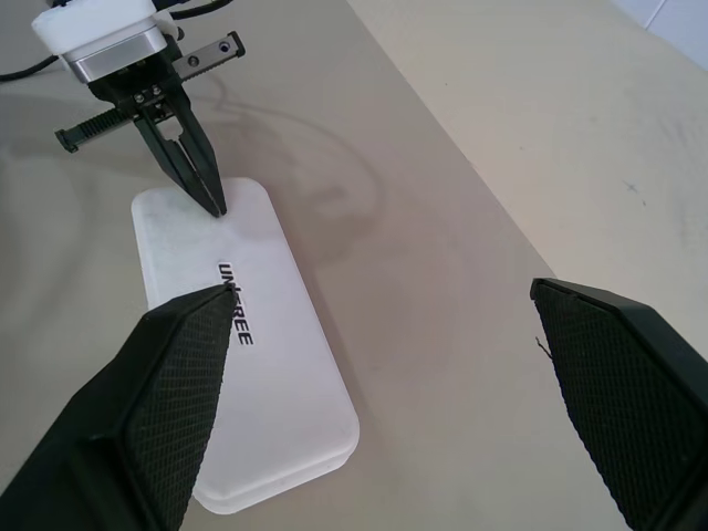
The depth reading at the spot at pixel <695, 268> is 37.5 cm.
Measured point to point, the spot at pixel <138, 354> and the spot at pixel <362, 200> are 28.3 cm apart.
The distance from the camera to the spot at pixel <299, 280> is 26.8 cm.
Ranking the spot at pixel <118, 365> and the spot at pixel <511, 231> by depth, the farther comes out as the spot at pixel <511, 231>.
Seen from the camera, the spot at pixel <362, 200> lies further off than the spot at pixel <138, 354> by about 27.3 cm.
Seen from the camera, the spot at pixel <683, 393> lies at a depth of 5.8 cm.
